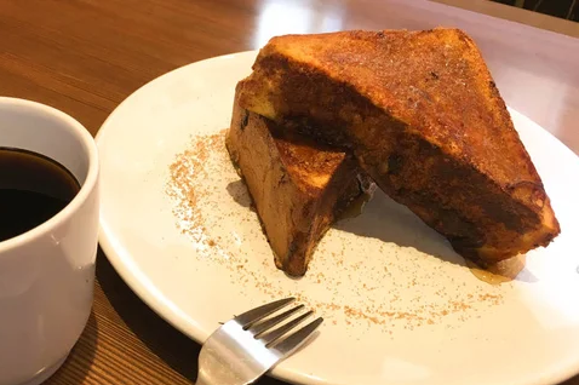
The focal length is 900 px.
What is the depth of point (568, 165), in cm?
41.2
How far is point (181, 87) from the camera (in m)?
0.441
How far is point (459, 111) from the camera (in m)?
0.369
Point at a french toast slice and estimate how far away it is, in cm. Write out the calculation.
Position in the image: (413, 128)
Endpoints: (273, 39), (559, 228)
Size in pixels = sqrt((559 - 273)^2 + (228 - 39)^2) = 343 px
Actual size: about 14.0 cm
Depth = focal length * actual size / size in pixels = 900 * 14.0 / 343 = 36.7 cm
